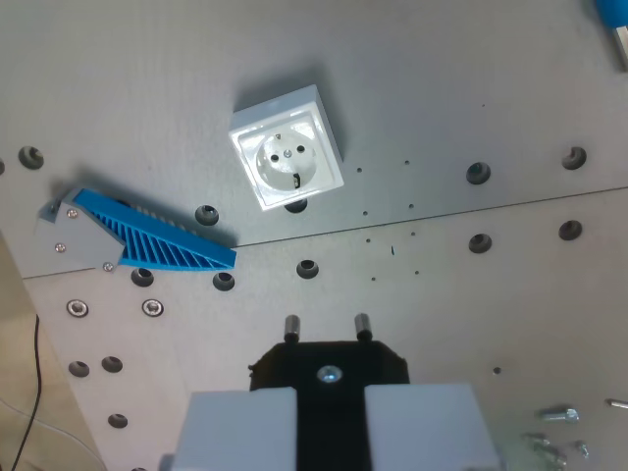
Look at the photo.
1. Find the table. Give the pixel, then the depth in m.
(471, 88), 0.42 m
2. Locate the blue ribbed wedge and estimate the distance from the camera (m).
(162, 241), 0.44 m
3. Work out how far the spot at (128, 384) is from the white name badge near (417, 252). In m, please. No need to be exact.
not in frame
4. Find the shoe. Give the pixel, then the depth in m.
shoe not found
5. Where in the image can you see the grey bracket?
(71, 243)
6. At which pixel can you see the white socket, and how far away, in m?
(287, 148), 0.41 m
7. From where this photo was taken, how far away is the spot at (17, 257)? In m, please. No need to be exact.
0.48 m
